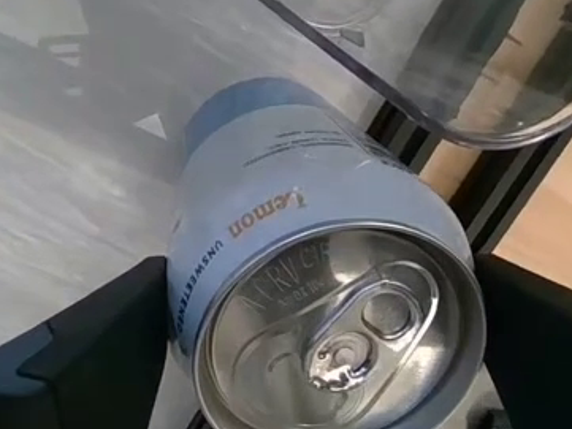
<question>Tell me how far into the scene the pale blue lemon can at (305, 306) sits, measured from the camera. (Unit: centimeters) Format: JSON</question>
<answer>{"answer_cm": 9.3}</answer>
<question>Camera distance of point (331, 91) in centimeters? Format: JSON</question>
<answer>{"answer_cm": 20.8}</answer>
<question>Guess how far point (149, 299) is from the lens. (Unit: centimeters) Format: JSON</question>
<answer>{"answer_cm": 8.9}</answer>
